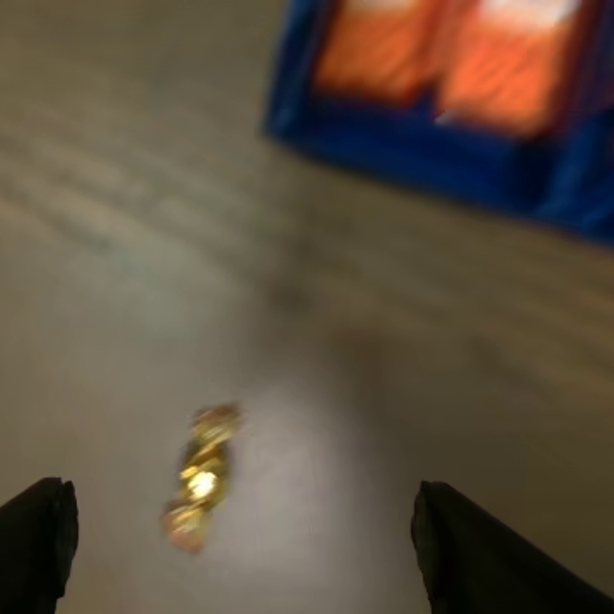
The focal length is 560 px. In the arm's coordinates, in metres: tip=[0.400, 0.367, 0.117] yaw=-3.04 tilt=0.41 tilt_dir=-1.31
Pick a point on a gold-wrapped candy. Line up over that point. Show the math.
Gold-wrapped candy: pixel (207, 466)
Where the gripper would land: (275, 359)
Gap right in the picture ≈ -0.027 m
Gap up in the picture ≈ -0.045 m
Picture right, in the arm's axes = (cos(yaw), sin(yaw)) = (cos(-3.04), sin(-3.04)) = (-0.995, -0.101)
Picture up, in the arm's axes = (-sin(yaw), cos(yaw)) = (0.101, -0.995)
Move = gap right · picture right + gap up · picture up = -0.027 · (-0.995, -0.101) + (-0.045) · (0.101, -0.995) = (0.022, 0.048) m
Target = tip + move = (0.400, 0.367) + (0.022, 0.048) = (0.422, 0.415) m
Length of the move = √(0.022² + 0.048²) = 0.053 m
Lined up already (within 0.02 m)? 0.053 ≥ 0.02, so no
